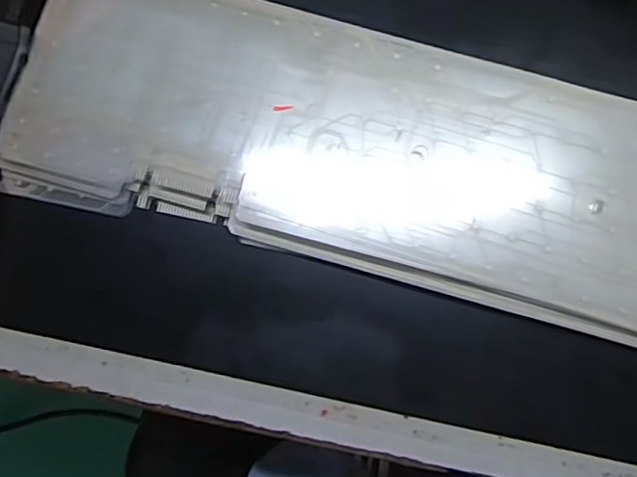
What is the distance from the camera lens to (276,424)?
1.042 feet

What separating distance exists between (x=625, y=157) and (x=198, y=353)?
24.7 cm

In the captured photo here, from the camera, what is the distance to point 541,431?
0.954ft

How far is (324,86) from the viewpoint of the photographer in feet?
0.996

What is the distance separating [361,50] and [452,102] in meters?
0.057

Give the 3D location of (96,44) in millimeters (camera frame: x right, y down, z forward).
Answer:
(-122, -109, 329)

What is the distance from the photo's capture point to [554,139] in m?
0.283

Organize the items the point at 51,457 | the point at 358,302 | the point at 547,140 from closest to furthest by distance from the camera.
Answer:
the point at 547,140
the point at 358,302
the point at 51,457

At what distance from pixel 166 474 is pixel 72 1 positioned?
0.390 metres

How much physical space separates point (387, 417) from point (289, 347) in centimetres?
6.3

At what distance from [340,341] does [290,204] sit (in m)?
0.077

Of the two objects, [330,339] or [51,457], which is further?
[51,457]

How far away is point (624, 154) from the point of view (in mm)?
279

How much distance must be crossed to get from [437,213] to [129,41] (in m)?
0.194

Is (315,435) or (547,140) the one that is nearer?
(547,140)

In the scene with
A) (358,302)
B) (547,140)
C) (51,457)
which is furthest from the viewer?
(51,457)

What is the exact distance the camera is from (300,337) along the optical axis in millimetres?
318

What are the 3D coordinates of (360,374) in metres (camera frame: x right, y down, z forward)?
(0.023, 0.070, 0.310)

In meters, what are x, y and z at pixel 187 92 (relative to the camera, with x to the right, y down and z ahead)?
(-0.070, -0.080, 0.318)

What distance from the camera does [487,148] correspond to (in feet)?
0.938

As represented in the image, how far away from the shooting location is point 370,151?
296 mm

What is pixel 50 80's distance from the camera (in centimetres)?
33.1
